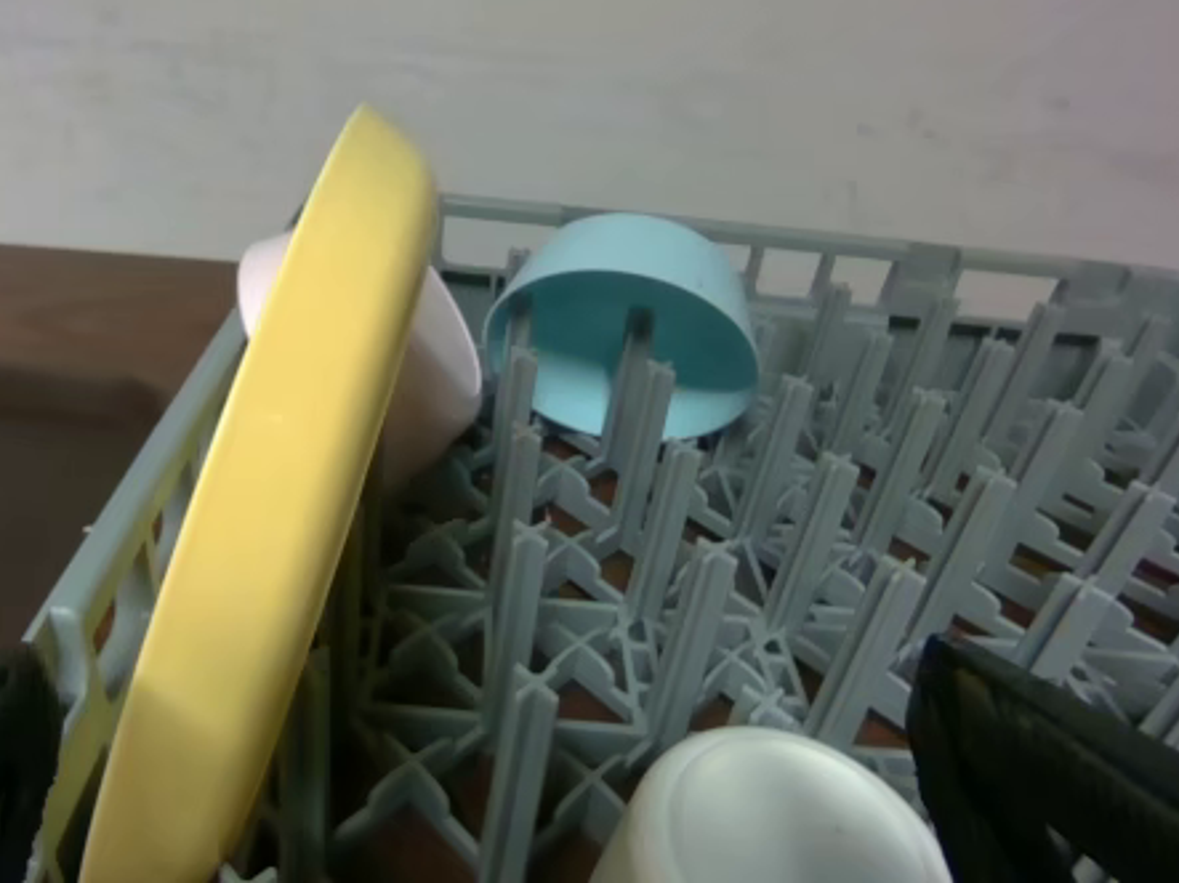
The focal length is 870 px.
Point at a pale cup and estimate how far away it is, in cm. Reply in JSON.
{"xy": [767, 817], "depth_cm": 15.2}
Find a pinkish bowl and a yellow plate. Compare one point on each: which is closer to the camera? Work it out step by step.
Pinkish bowl: at (435, 349), depth ≈ 33.1 cm
Yellow plate: at (288, 511), depth ≈ 12.0 cm
Compare the depths: 12.0 < 33.1
Answer: yellow plate
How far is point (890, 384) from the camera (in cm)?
48.8
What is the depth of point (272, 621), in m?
0.12
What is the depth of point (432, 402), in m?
0.32
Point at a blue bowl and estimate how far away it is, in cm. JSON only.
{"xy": [610, 325], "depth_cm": 40.7}
